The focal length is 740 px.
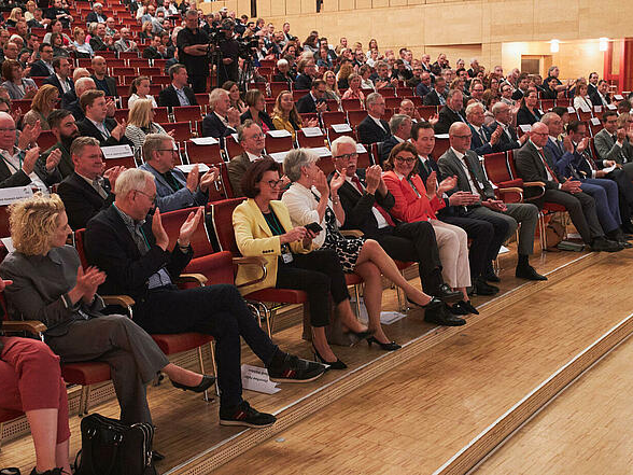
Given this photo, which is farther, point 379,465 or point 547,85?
point 547,85

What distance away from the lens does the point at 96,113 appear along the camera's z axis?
4.87 meters

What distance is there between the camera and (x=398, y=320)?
402 cm

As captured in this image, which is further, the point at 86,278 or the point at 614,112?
the point at 614,112

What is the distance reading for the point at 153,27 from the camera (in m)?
12.8

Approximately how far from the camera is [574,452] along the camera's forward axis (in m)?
2.72

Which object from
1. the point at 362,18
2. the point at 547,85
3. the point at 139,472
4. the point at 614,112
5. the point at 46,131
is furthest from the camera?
the point at 362,18

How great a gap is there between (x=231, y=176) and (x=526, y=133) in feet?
9.47

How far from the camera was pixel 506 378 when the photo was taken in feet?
10.6

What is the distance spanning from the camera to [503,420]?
2.83 metres

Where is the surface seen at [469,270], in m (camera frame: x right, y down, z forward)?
(0.89, 0.19, 4.25)

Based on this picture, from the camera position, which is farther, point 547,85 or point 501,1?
point 501,1

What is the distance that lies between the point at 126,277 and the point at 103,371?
389 millimetres

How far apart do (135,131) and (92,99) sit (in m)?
0.34

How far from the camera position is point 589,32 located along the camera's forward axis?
1509cm

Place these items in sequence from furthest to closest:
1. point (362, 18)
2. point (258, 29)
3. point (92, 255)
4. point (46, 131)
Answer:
point (362, 18) → point (258, 29) → point (46, 131) → point (92, 255)

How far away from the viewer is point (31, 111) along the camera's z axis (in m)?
4.89

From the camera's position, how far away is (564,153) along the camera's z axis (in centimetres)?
578

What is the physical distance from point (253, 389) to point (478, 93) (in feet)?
20.9

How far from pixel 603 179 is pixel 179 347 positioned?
429 cm

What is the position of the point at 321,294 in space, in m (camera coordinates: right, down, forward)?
(0.02, 0.26, 3.30)

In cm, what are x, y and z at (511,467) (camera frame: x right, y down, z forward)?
(71, 84, 264)

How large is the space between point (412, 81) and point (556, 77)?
2.61m
